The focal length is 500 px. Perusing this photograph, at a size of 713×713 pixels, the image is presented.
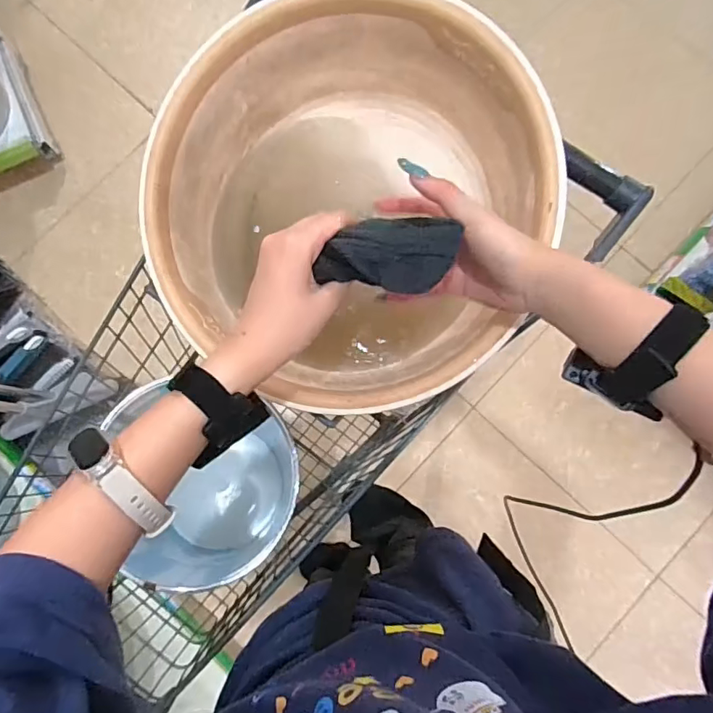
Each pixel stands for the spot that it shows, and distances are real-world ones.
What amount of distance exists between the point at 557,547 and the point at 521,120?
3.848ft

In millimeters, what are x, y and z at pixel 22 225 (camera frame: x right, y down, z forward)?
(-1036, -405, 1493)

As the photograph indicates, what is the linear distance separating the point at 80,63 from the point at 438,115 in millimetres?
1512

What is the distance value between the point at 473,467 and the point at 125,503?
3.861 feet

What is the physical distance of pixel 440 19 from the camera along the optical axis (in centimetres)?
40.8

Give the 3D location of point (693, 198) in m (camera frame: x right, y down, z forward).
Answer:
(0.867, -0.409, 1.378)

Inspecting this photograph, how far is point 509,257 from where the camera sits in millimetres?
343

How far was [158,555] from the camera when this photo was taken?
624 millimetres

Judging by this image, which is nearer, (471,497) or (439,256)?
(439,256)

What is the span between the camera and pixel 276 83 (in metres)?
0.49

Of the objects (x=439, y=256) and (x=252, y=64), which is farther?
(x=252, y=64)

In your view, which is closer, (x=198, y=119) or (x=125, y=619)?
(x=198, y=119)

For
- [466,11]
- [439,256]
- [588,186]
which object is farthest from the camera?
[588,186]

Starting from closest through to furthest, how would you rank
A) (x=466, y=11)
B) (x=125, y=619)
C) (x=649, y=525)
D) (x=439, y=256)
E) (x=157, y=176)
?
(x=439, y=256) < (x=466, y=11) < (x=157, y=176) < (x=125, y=619) < (x=649, y=525)

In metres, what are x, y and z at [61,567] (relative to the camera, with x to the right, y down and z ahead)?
(-0.156, 0.111, 0.253)

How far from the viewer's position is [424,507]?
1325mm

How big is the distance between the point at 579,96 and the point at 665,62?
0.648ft

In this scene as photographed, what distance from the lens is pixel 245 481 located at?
80.0 centimetres

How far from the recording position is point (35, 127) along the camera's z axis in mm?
1412

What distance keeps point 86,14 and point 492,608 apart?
6.363 ft

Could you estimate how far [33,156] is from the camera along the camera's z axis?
139.5cm

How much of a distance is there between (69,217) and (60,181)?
7.05 inches

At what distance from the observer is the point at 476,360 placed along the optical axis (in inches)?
16.85
